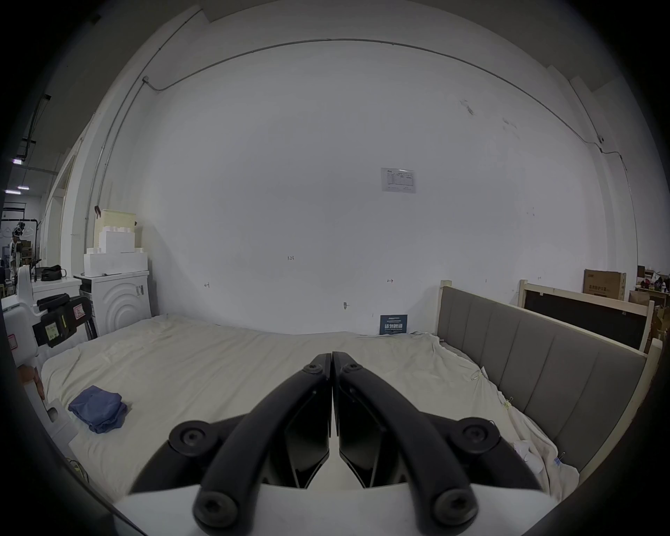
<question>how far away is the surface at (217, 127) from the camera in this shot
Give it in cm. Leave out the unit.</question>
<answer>115.1</answer>
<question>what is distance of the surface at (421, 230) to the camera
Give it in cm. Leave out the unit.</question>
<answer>115.4</answer>
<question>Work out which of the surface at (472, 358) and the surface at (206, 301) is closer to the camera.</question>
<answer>surface at (472, 358)</answer>
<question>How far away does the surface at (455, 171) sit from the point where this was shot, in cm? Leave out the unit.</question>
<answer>111.9</answer>
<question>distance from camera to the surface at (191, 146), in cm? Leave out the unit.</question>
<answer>116.7</answer>
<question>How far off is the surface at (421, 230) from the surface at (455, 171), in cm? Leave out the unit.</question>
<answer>54.4</answer>
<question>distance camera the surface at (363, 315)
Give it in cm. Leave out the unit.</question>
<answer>119.2</answer>
